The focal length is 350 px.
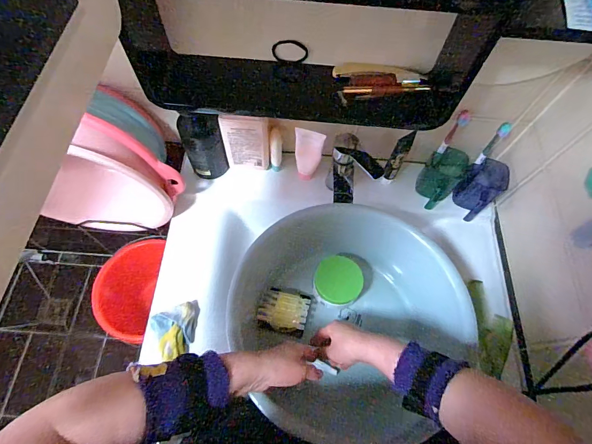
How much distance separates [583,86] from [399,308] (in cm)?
48.6

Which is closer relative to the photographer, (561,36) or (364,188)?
(561,36)

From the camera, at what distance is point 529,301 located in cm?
66.3

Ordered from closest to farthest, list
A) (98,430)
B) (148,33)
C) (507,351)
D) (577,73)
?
(98,430) < (148,33) < (577,73) < (507,351)

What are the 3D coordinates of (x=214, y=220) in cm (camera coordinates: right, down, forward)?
(-18.0, -0.3, 77.8)

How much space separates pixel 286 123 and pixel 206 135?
16.2cm

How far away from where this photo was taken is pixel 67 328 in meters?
1.602

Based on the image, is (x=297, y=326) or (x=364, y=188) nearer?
(x=297, y=326)

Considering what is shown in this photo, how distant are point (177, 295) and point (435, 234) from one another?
1.896 ft

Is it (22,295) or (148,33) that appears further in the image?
(22,295)

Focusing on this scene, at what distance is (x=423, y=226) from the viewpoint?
2.665 feet

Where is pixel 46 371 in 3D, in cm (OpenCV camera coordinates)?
(-109.8, 65.9, 155.4)

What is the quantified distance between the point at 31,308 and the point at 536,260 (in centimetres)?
204.6

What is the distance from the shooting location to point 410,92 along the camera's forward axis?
531mm

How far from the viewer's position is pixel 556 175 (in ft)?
2.035

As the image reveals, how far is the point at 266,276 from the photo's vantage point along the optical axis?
66.5 centimetres

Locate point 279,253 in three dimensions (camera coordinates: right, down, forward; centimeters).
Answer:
(-3.1, 6.0, 67.6)

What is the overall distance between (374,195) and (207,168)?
38.2 cm

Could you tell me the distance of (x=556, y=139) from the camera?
0.623 m

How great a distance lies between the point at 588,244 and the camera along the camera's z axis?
19.50 inches

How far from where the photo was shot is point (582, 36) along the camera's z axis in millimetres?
402

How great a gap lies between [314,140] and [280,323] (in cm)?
35.7

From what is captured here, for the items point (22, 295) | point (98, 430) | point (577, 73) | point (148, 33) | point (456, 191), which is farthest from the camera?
point (22, 295)
